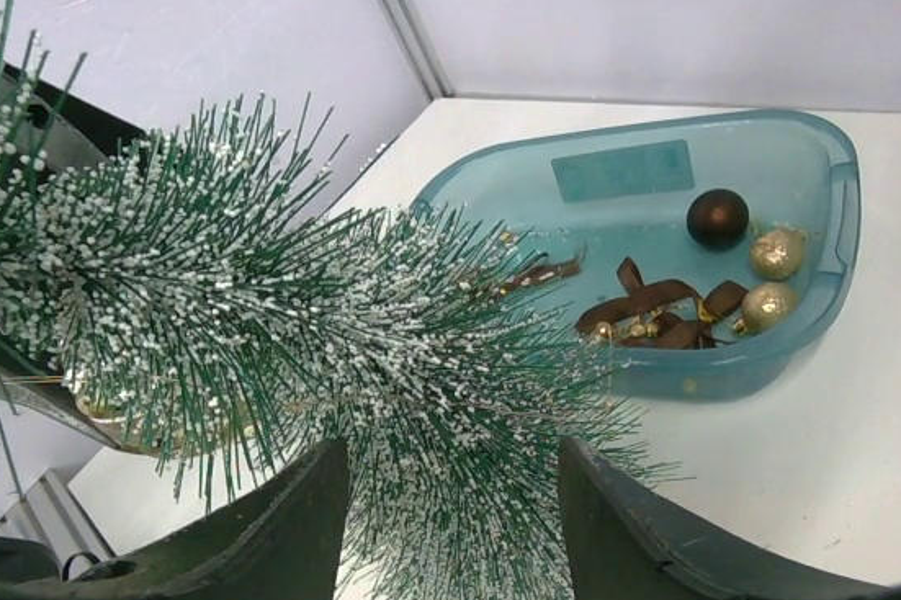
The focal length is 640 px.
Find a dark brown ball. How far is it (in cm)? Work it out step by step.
Position in the image: (718, 216)
Endpoints: (704, 245), (731, 191)
Size in the image = √((731 - 704)² + (245 - 191)²) = 60 px
True size ≈ 4.6 cm
Distance = focal length × true size / size in the image = 640 × 4.6 / 60 = 49.1 cm
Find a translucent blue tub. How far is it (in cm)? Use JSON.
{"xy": [605, 195], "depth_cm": 59.1}
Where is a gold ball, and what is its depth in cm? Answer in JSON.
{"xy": [769, 303], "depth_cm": 44.2}
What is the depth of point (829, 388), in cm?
42.3
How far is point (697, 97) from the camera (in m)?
0.684
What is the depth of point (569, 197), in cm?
61.0
